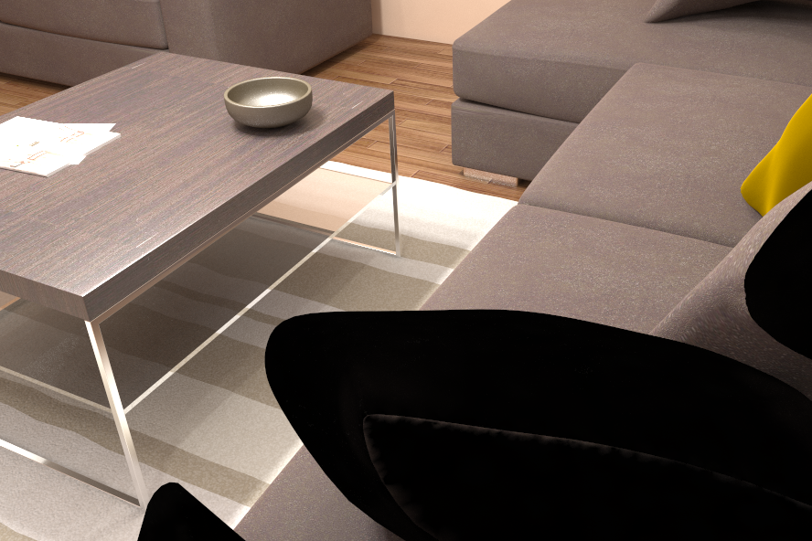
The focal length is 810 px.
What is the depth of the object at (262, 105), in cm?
208.3
